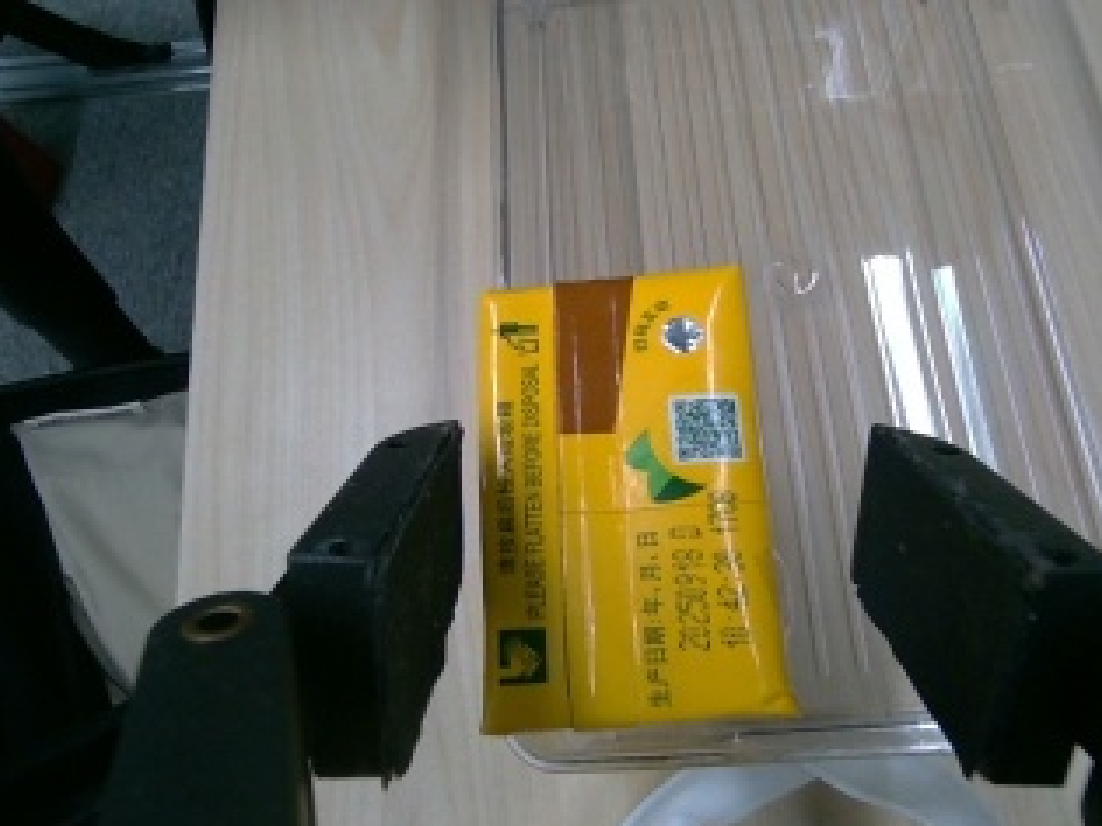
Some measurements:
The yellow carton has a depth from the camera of 9.8 centimetres.
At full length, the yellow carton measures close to 6.1 centimetres.
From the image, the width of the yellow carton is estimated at 3.7 centimetres.
